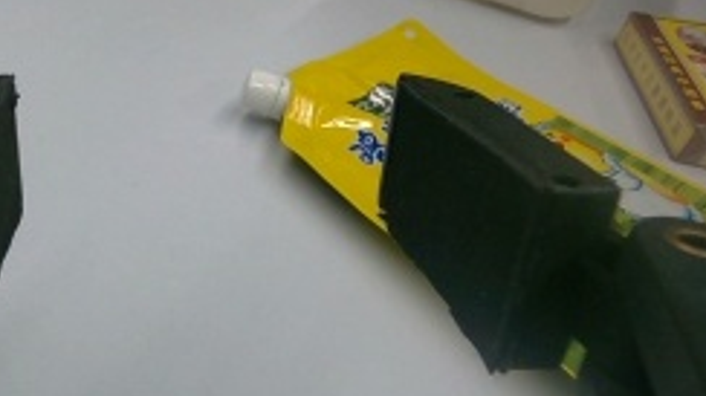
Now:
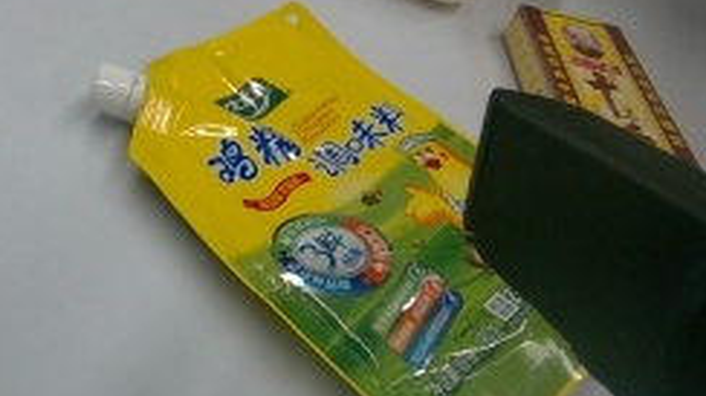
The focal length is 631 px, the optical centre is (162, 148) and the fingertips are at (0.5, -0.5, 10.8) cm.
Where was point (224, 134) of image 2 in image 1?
[360, 126]
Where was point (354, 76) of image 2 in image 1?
[471, 79]
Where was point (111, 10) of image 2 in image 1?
[246, 34]
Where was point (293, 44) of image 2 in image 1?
[412, 55]
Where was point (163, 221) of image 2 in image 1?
[315, 196]
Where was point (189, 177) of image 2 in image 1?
[335, 160]
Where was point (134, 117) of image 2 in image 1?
[281, 113]
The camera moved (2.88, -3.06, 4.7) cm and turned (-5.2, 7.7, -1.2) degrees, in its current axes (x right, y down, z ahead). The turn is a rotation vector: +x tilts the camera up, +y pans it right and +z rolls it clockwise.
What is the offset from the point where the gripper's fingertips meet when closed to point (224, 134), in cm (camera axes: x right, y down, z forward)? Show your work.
In image 1: (360, 126)
Lens distortion: small
Without the rotation = (360, 126) rotated by (5.2, -7.7, 1.2) degrees = (272, 73)
Disparity in y = 73 − 134 = -61 px
Pixels from centre = 73 − 148 = -75 px
Depth = (focal length × move down − pixels from centre × move ahead) / disparity = (631 × (-3.06) − (-75) × 4.7) / (-61) = (-1930.86 − (-352.5)) / (-61) = -1578.36 / (-61) = 25.9 cm
Right of the camera = (x − centre x) × depth / focal length = (224 − 162) × 25.9 / 631 = 2.5 cm
Down from the camera = (y − centre y) × depth / focal length = (134 − 148) × 25.9 / 631 = -0.6 cm
From the fingertips = (right, down, depth) − fingertips = (2.5, -0.6, 25.9) − (0.5, -0.5, 10.8) = (2.0, -0.1, 15.1) cm
If I closed now, would that point be between the fingertips? no
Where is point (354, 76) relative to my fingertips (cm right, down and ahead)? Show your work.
In image 1: (471, 79)
Lens distortion: small
Without the rotation = (471, 79) rotated by (5.2, -7.7, 1.2) degrees = (377, 31)
Disparity in y = 31 − 76 = -45 px
Pixels from centre = 31 − 148 = -117 px
Depth = (focal length × move down − pixels from centre × move ahead) / disparity = (631 × (-3.06) − (-117) × 4.7) / (-45) = (-1930.86 − (-549.9)) / (-45) = -1380.96 / (-45) = 30.7 cm
Right of the camera = (x − centre x) × depth / focal length = (354 − 162) × 30.7 / 631 = 9.3 cm
Down from the camera = (y − centre y) × depth / focal length = (76 − 148) × 30.7 / 631 = -3.5 cm
From the fingertips = (right, down, depth) − fingertips = (9.3, -3.5, 30.7) − (0.5, -0.5, 10.8) = (8.8, -3.0, 19.9) cm
If I closed now, would that point be between the fingertips? no
